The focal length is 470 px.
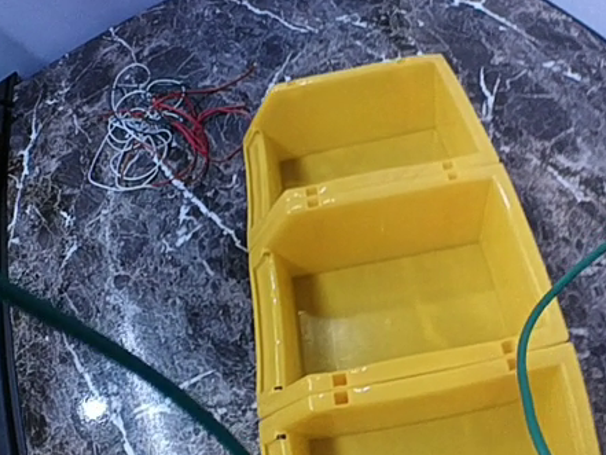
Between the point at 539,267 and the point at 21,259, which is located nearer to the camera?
the point at 539,267

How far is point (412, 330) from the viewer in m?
0.310

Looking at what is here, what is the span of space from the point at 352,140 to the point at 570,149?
0.648 ft

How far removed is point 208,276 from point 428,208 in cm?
18.0

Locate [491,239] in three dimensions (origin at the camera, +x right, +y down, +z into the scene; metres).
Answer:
(0.128, 0.007, 0.304)

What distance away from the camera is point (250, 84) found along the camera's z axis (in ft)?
1.641

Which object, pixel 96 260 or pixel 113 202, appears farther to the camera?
pixel 113 202

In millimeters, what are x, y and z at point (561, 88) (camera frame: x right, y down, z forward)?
(259, -141, 412)

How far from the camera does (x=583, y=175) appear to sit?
1.157 feet

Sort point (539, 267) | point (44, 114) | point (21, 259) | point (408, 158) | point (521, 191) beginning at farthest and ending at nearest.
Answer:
point (44, 114) > point (21, 259) > point (408, 158) > point (521, 191) > point (539, 267)

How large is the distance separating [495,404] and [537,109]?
0.281 meters

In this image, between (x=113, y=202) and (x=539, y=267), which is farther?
(x=113, y=202)

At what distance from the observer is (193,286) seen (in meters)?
0.368

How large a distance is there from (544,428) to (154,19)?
705mm

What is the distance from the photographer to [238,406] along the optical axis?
30.6cm

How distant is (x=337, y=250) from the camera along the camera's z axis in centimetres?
32.3

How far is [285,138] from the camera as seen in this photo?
39.6cm

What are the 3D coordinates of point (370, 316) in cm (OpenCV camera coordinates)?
(4.7, 6.2, 32.1)

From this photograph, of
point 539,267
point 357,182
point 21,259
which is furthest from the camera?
point 21,259

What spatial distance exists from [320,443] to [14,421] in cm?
26.6

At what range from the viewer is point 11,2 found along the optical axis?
23.85 inches

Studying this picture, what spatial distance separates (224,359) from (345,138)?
209mm

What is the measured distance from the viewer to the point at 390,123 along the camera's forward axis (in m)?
0.392
